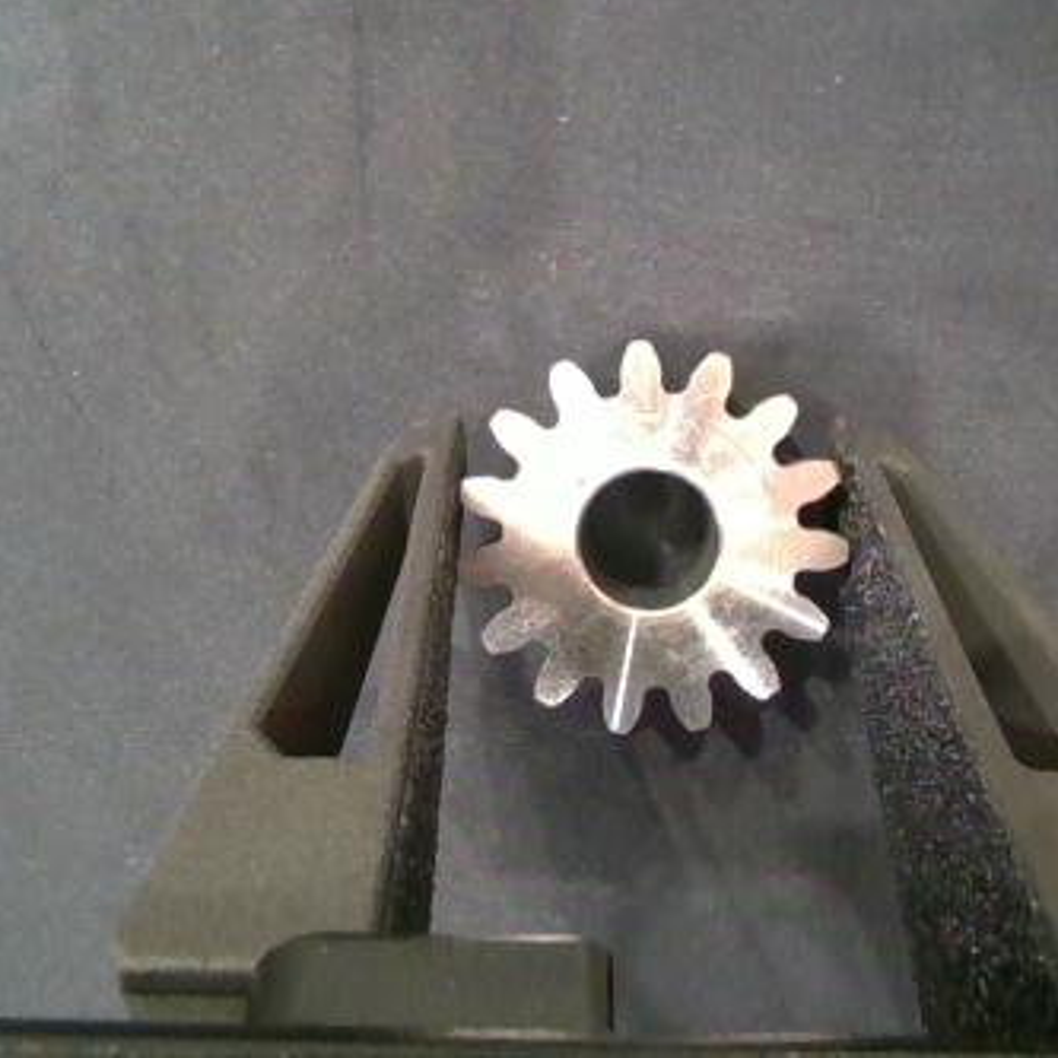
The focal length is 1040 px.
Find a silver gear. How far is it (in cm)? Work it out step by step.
Position in the image: (652, 602)
Edges: (645, 344), (659, 684)
Apparent size = sqrt((659 - 645)^2 + (684 - 344)^2) = 340 px
True size ≈ 3.8 cm
Distance from the camera = focal length * true size / apparent size = 1040 * 3.8 / 340 = 11.6 cm
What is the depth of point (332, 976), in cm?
6.0
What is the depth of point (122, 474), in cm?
13.7
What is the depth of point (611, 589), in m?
0.12
